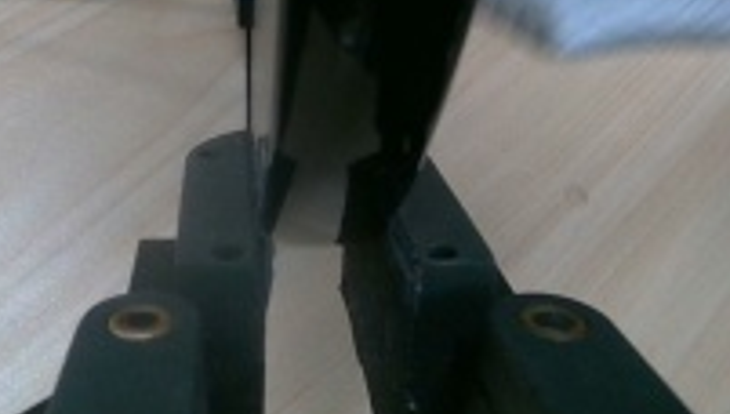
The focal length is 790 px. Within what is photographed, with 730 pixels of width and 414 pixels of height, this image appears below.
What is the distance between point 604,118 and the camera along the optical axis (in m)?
0.23

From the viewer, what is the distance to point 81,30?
18.2 cm

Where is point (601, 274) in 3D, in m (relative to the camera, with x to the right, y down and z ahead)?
(0.056, 0.016, 0.206)

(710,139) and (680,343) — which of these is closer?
(680,343)

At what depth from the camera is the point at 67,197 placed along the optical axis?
0.545ft

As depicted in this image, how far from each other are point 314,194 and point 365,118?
0.042 ft

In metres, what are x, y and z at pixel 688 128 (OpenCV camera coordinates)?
(0.087, -0.022, 0.235)

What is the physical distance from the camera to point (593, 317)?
79mm

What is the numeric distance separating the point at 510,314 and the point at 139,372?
0.04m

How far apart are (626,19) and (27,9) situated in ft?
0.45

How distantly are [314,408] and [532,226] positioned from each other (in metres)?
0.07

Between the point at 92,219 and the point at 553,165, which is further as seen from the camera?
the point at 553,165

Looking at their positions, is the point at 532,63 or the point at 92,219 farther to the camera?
the point at 532,63

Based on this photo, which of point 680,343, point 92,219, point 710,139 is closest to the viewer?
point 92,219

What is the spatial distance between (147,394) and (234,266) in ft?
0.06

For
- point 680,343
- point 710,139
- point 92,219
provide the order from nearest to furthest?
point 92,219
point 680,343
point 710,139

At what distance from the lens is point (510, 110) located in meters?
0.22

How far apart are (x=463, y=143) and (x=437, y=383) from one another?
0.427 feet

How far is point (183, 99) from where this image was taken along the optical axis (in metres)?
0.18

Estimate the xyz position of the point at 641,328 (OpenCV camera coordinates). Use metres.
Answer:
(0.064, 0.028, 0.204)

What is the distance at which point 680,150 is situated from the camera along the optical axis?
23.1 centimetres

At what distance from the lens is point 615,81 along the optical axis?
0.23 meters

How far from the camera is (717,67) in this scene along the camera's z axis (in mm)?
248
